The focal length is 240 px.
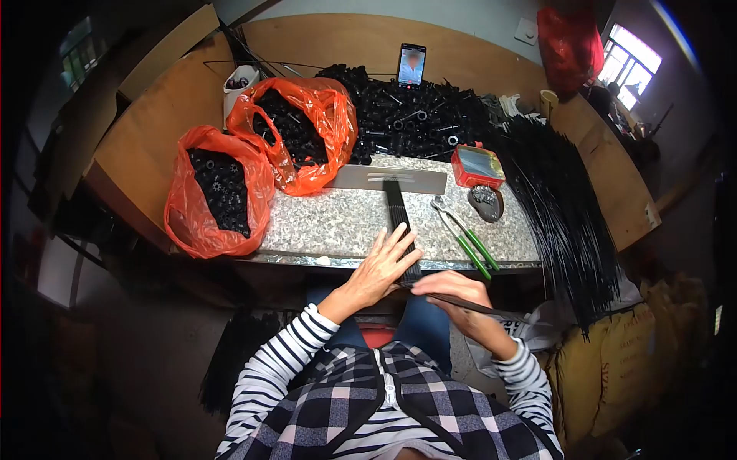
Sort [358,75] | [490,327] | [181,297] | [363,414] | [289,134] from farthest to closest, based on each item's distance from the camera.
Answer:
[181,297], [358,75], [289,134], [490,327], [363,414]

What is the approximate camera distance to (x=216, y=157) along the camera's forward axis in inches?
16.58

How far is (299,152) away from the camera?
1.614 ft

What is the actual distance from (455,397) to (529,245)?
0.416m

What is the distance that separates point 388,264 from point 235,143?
1.162 feet

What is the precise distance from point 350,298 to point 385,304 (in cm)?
73.7

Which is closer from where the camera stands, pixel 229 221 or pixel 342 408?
pixel 342 408

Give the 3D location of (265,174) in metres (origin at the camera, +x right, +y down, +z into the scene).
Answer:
(-0.198, -0.107, 0.400)

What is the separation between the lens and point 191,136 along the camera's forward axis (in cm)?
35.2

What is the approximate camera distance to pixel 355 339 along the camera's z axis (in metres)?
0.548

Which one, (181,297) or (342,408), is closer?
(342,408)

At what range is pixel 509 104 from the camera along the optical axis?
627 mm

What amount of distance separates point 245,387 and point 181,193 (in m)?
0.360

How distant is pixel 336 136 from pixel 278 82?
200 mm

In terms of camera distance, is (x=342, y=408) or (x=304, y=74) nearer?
(x=342, y=408)

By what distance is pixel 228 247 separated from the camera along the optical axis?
1.183 ft

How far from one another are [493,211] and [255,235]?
1.652 feet

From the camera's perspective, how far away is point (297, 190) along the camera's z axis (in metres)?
0.464

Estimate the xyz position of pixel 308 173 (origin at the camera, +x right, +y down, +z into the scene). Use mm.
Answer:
(-135, -126, 484)

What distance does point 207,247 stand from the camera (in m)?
0.349

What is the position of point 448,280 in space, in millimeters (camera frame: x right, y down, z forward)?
(98, 61, 284)

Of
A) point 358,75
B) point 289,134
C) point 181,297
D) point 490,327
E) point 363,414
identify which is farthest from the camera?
point 181,297

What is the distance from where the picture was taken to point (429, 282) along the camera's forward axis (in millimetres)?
294
